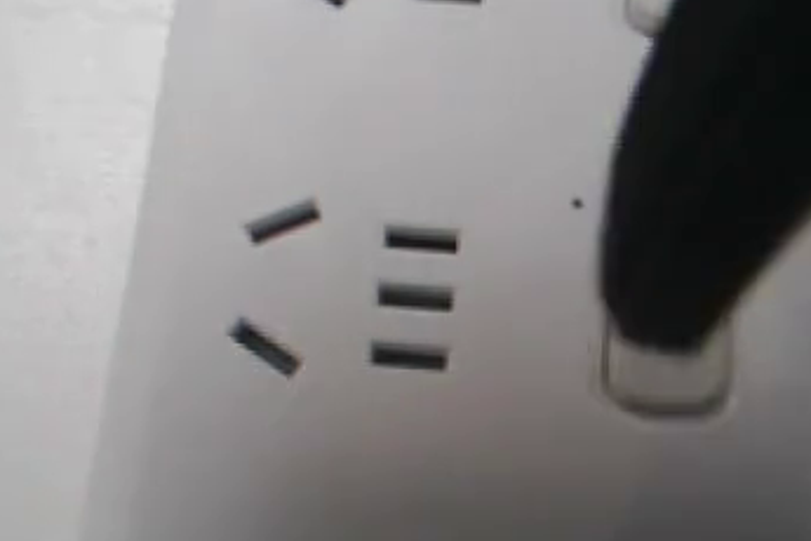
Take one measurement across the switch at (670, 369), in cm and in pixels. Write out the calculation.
Real span ~ 1.3 cm
Edge pixels: (600, 369), (732, 369)
Span in the image = 732 - 600 = 132 px
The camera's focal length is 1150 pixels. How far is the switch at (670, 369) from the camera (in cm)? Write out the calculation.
Depth = focal length * real span / span in the image = 1150 * 1.3 / 132 = 11.3 cm
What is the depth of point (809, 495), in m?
0.11
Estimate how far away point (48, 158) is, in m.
0.16
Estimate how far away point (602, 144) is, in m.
0.12
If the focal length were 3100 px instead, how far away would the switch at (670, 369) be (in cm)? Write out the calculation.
Depth = focal length * real span / span in the image = 3100 * 1.3 / 132 = 30.5 cm
